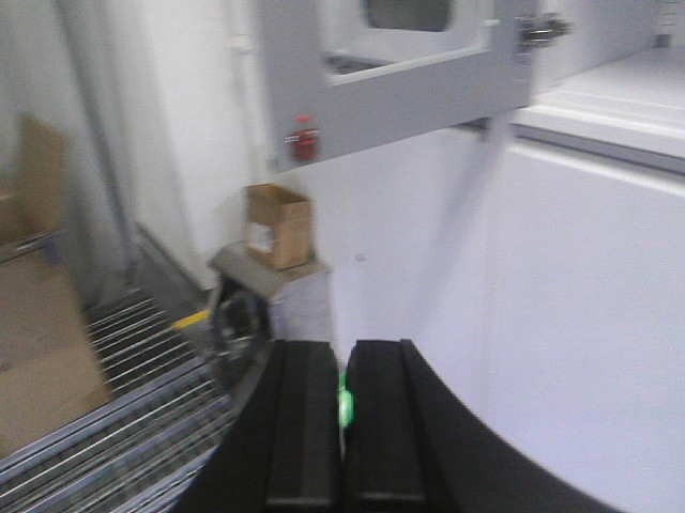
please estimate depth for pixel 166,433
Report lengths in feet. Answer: 4.2 feet
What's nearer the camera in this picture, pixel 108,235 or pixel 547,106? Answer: Pixel 547,106
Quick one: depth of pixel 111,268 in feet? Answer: 5.8 feet
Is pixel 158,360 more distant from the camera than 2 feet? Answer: Yes
